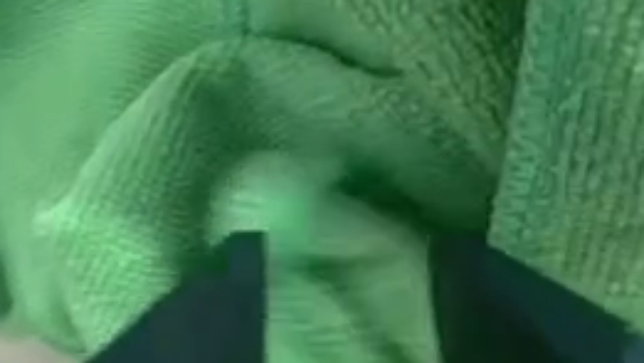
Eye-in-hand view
What's the depth of point (235, 344) in this frame? Report lengths in inches. A rough figure will do. around 3 in
What's the depth to point (536, 124)? Report lengths in inches. A rough figure will do. around 4 in
Please report the distance between the lens and point (299, 262). Report lengths in inches. A rough figure will do. around 5 in
Estimate the camera's range to point (45, 161). Report lengths in inches. A rough figure will do. around 7 in
What's the extra depth of point (119, 280) beyond point (623, 334)? Report lengths in inches. A rough figure will do. around 2 in
What's the camera depth reading for point (262, 183)? Report lengths in inches. A rough figure will do. around 5 in
Between point (623, 334) and point (536, 124), how far is it? Report lengths in inches. A rough figure will do. around 1 in
